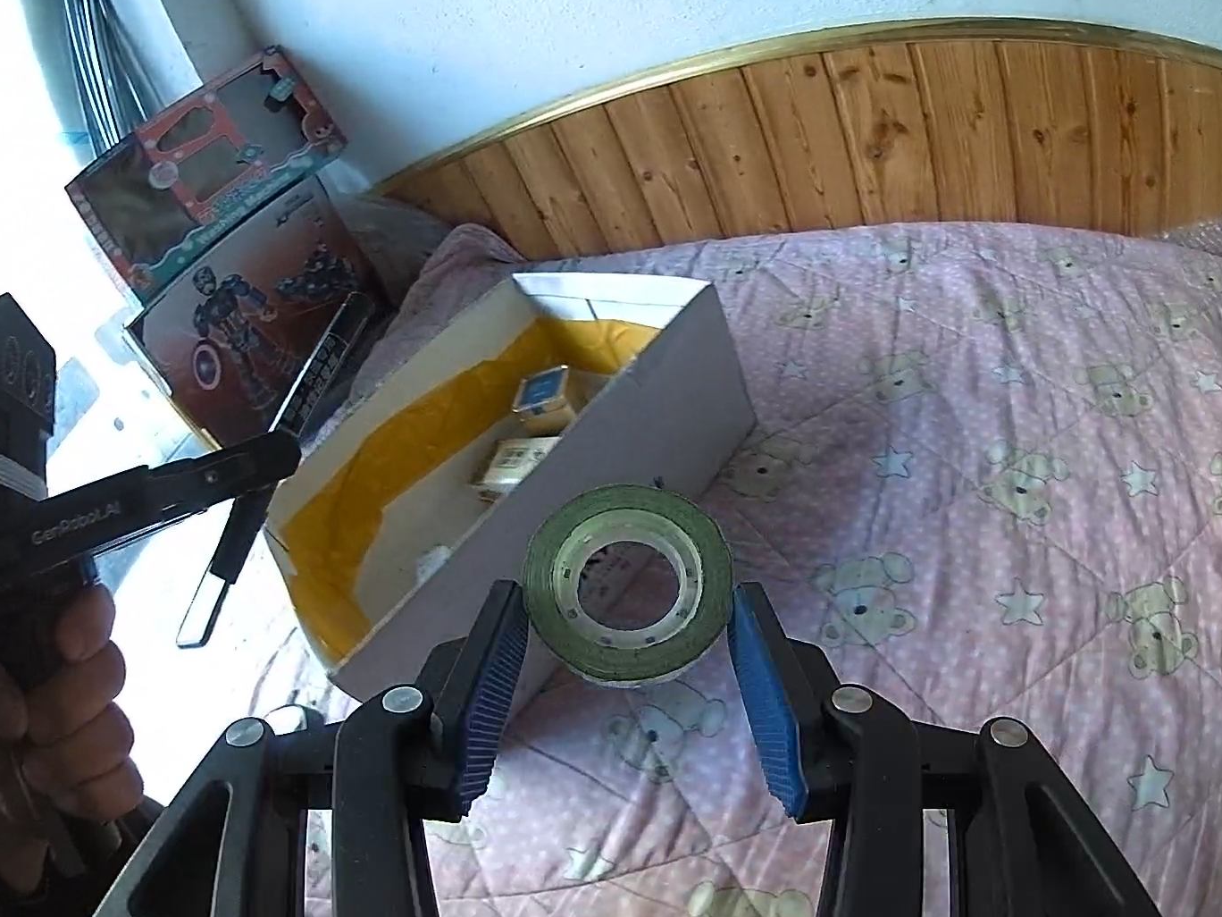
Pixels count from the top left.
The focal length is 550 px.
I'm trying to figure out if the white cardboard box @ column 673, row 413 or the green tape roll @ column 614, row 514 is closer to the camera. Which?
the green tape roll

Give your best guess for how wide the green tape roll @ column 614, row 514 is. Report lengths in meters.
0.047 m

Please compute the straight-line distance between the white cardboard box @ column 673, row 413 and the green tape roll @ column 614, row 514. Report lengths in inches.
7.9 in

